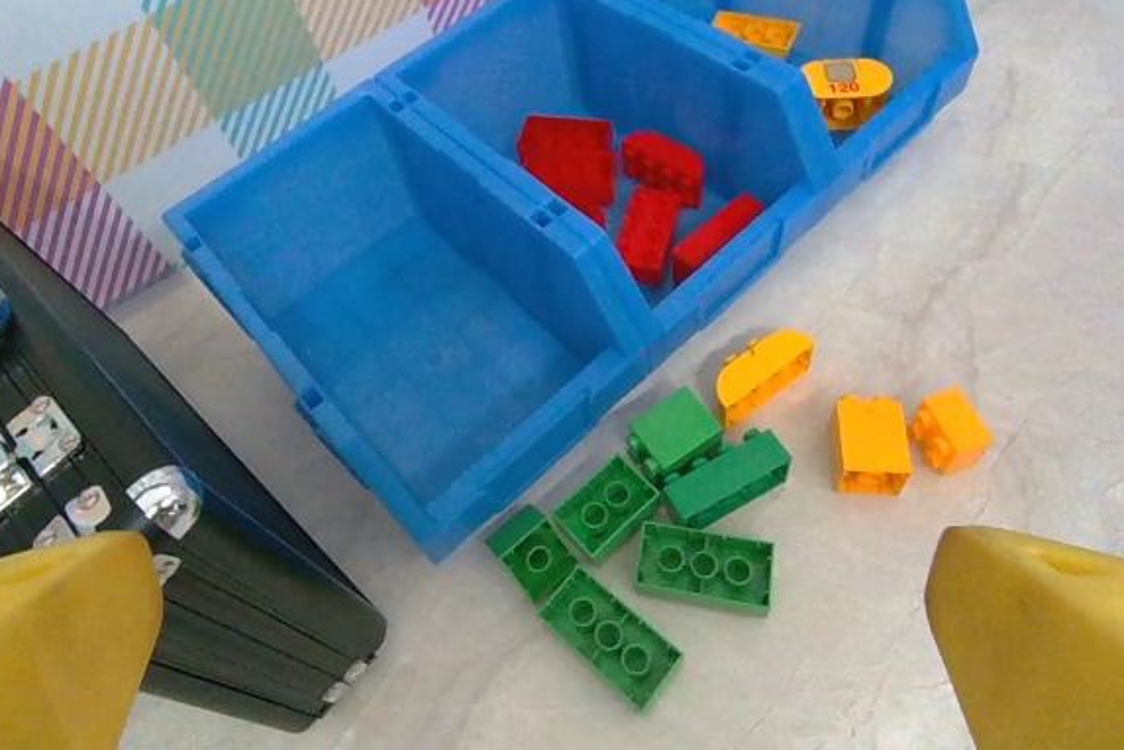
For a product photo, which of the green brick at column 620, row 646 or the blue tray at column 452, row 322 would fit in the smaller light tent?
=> the green brick
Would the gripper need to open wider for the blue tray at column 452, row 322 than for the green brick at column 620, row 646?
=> yes
